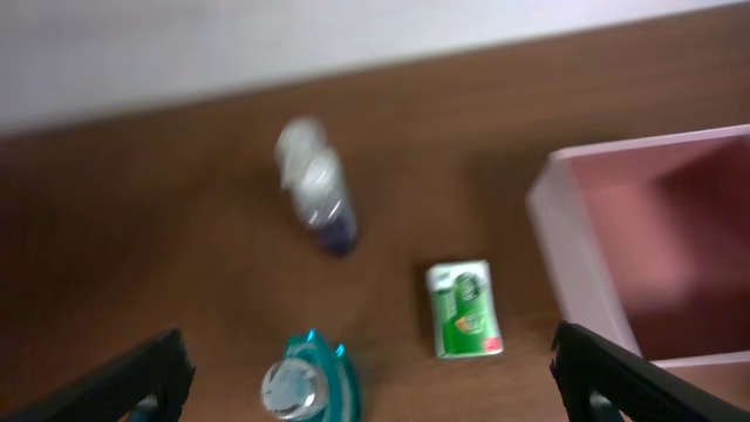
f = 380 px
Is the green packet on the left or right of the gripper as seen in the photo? right
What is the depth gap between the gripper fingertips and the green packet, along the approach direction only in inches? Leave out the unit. 9.1
